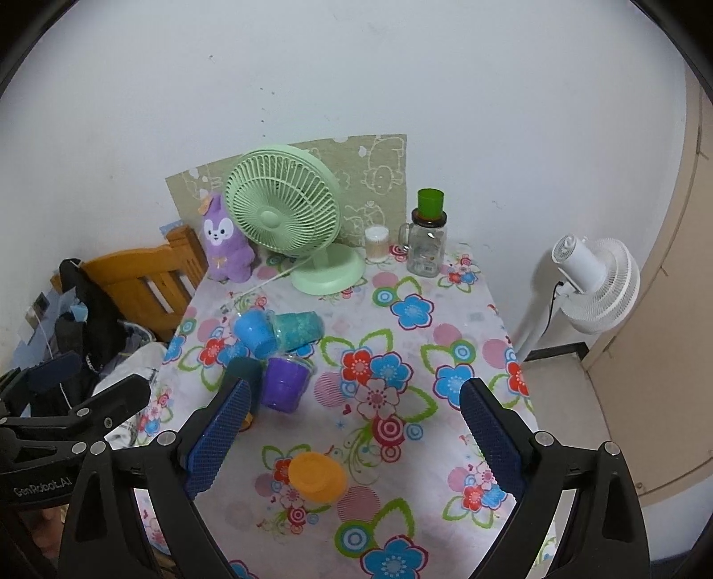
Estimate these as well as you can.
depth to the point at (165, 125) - 0.428 m.
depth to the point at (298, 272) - 0.613 m.
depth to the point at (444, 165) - 0.542 m.
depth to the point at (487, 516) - 0.255 m.
